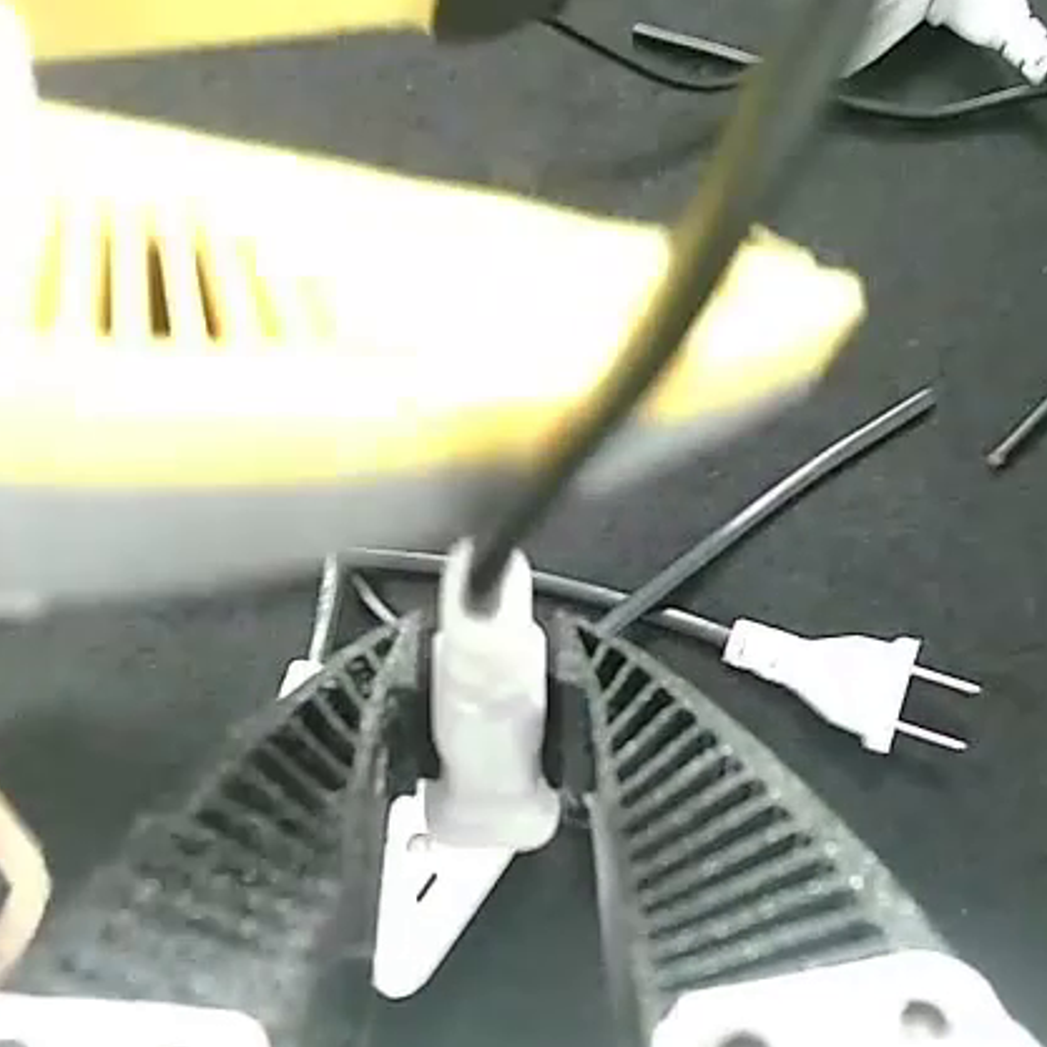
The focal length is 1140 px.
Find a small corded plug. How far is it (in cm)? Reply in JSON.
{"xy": [854, 679], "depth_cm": 24.3}
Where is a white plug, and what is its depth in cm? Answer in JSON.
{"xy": [490, 799], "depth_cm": 12.3}
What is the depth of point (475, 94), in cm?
31.3
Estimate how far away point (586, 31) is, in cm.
32.2
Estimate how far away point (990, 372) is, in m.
0.282
